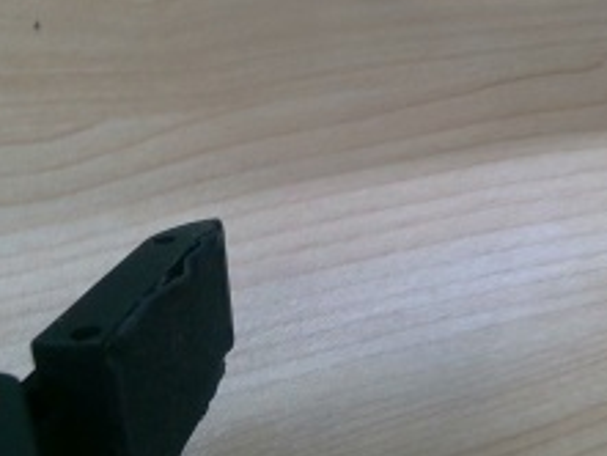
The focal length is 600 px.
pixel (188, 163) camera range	159 mm.
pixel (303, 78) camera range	178 mm.
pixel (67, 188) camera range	154 mm.
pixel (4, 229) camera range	147 mm.
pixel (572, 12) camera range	201 mm.
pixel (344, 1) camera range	197 mm.
